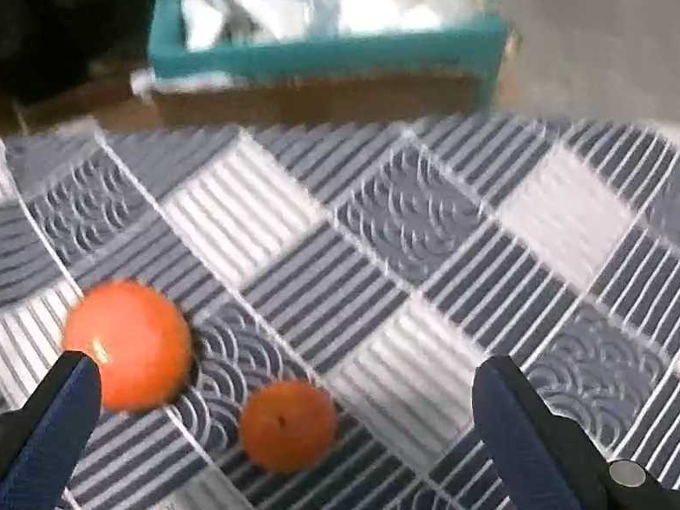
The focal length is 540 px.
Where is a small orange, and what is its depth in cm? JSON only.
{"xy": [286, 420], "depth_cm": 22.7}
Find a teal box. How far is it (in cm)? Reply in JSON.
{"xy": [474, 49], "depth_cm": 47.2}
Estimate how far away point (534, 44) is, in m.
1.026
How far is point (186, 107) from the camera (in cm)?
52.4
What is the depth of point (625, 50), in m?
0.998
